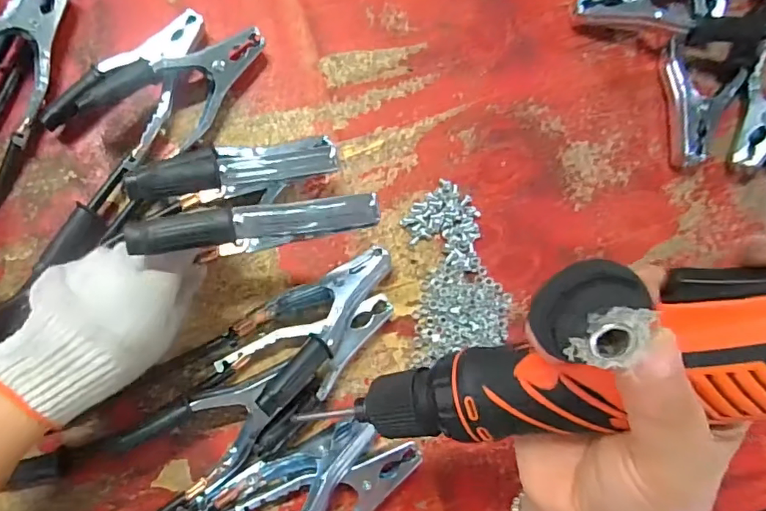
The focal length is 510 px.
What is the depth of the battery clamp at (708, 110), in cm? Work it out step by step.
Edge pixels: (736, 70), (694, 167)
True span: about 8.6 cm
Span in the image = sqrt((736 - 694)^2 + (167 - 70)^2) = 106 px
Distance = focal length * true span / span in the image = 510 * 8.6 / 106 = 41.4 cm
